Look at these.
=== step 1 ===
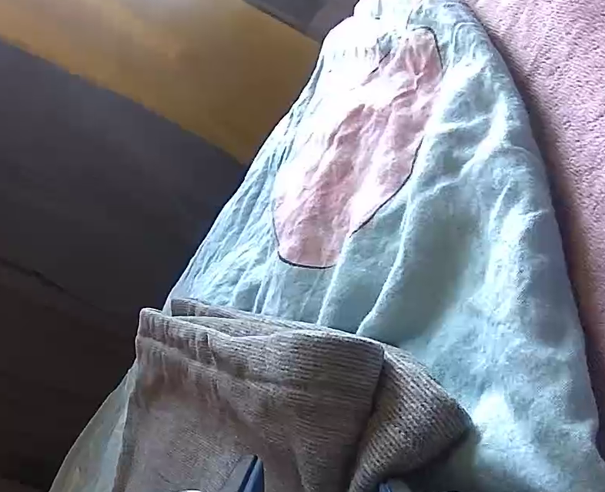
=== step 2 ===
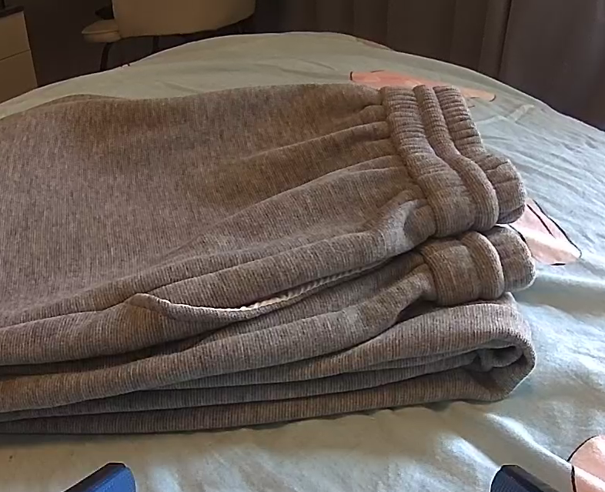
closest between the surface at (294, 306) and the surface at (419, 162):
surface at (294, 306)
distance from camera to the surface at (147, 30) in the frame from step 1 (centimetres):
101.0
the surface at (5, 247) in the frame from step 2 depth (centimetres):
27.9
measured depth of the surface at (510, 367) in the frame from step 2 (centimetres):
25.4
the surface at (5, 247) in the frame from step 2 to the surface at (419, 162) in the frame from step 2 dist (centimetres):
22.4
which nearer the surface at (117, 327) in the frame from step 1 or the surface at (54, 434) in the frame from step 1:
surface at (117, 327) in the frame from step 1
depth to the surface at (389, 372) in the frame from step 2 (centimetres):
25.2
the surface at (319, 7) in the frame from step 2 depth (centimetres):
158.5
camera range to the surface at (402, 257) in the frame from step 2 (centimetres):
26.5
